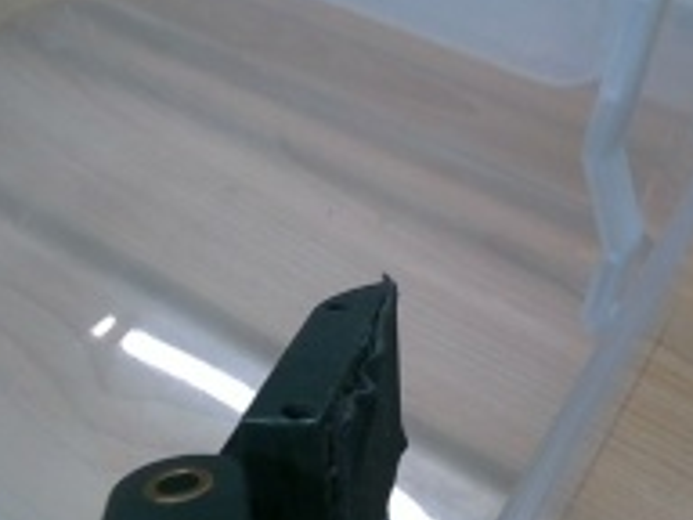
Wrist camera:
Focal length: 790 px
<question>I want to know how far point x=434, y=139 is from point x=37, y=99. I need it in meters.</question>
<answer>My estimate is 0.159 meters.</answer>
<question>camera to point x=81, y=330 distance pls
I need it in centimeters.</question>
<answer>Point x=81, y=330 sits about 26.9 centimeters away.</answer>
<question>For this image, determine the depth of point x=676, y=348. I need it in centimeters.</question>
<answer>Estimated at 22.7 centimeters.</answer>
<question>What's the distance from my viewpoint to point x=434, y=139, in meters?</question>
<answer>Roughly 0.294 meters from the viewpoint.</answer>
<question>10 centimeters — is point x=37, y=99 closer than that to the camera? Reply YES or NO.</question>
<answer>NO</answer>
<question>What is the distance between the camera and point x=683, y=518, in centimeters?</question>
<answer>Somewhere near 19.7 centimeters.</answer>
